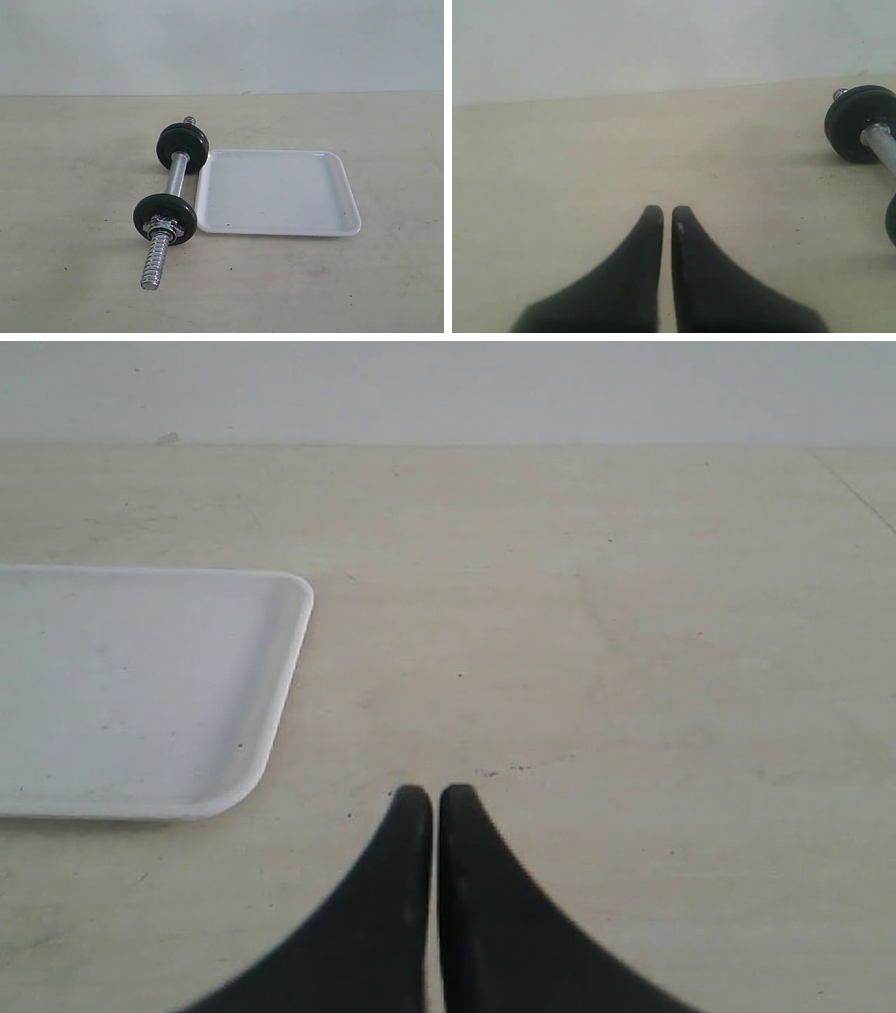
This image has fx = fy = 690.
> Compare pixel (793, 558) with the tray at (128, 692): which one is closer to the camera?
The tray at (128, 692).
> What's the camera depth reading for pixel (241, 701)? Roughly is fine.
Roughly 37cm.
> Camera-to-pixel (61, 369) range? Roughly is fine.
Roughly 59cm.
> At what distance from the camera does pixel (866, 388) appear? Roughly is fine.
Roughly 59cm.
